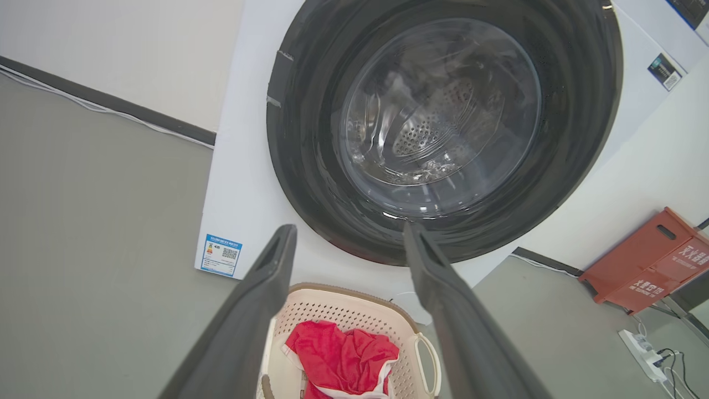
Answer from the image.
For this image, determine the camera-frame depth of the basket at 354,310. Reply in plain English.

Roughly 60.5 cm.

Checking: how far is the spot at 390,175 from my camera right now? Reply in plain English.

It's roughly 52.9 cm from the lens.

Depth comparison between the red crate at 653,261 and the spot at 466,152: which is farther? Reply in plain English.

The farther one is the red crate at 653,261.

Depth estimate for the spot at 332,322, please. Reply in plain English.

Looks like 62.1 cm.

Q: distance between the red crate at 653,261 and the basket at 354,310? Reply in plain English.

approx 126.4 cm

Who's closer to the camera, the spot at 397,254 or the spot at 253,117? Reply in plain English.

That would be the spot at 253,117.

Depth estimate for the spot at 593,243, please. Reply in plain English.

Roughly 114.7 cm.

